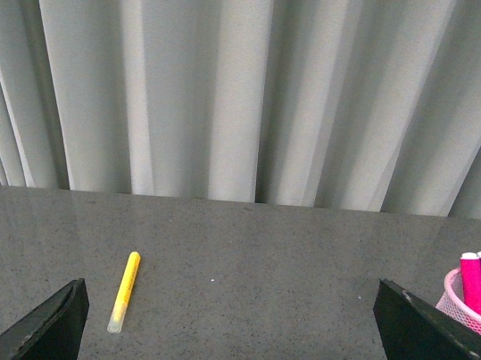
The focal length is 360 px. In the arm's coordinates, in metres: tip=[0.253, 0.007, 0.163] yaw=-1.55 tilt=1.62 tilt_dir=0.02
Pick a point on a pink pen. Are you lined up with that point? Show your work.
Pink pen: at (470, 279)
Going straight down, the gripper lands: below the picture
Offset right in the picture ≈ 0.274 m
Offset up in the picture ≈ 0.209 m
Picture right, in the arm's axes = (cos(yaw), sin(yaw)) = (cos(-1.55), sin(-1.55)) = (0.021, -1.000)
Picture up, in the arm's axes = (-sin(yaw), cos(yaw)) = (1.000, 0.021)
Move = offset right × picture right + offset up × picture up = 0.274 × (0.021, -1.000) + 0.209 × (1.000, 0.021) = (0.215, -0.270) m
Goal = tip + move = (0.253, 0.007) + (0.215, -0.270) = (0.468, -0.263) m
Distance to move = √(0.215² + (-0.270)²) = 0.345 m
Lined up (within 0.02 m)? 0.345 ≥ 0.02, so no
